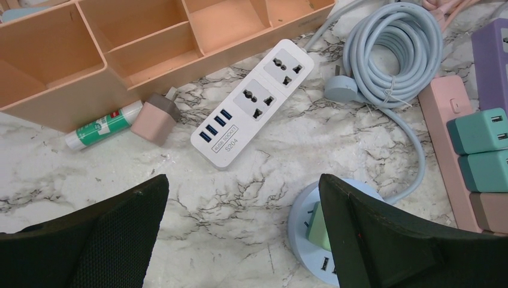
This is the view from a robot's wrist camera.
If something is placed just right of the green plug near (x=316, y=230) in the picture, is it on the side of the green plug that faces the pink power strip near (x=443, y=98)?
yes
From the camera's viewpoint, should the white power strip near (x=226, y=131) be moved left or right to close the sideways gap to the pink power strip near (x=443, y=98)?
right
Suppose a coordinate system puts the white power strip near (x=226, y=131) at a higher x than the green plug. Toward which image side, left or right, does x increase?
left
